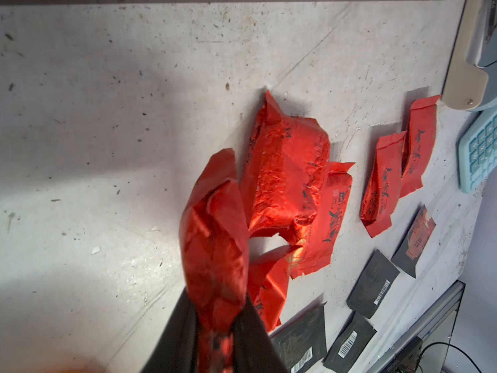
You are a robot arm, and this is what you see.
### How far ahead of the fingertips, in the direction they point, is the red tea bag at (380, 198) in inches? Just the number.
5.4

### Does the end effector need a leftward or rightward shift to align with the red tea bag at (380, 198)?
right

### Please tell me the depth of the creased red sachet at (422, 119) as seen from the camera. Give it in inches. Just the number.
9.8

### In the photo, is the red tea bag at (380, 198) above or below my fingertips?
above

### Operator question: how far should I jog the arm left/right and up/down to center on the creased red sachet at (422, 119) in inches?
right by 9.0, then up by 1.0

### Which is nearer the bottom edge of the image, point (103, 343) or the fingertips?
point (103, 343)

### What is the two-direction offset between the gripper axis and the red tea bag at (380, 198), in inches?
right by 6.8, then down by 1.7

